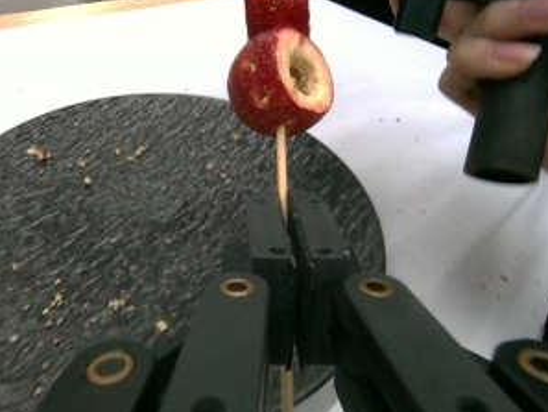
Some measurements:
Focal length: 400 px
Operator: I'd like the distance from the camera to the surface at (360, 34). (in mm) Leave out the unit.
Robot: 458
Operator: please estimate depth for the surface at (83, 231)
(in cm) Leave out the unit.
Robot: 18.2
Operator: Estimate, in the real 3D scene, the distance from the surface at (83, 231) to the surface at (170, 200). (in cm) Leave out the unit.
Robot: 4.6
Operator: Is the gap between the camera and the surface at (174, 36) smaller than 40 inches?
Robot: Yes.
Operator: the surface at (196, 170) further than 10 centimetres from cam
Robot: Yes.
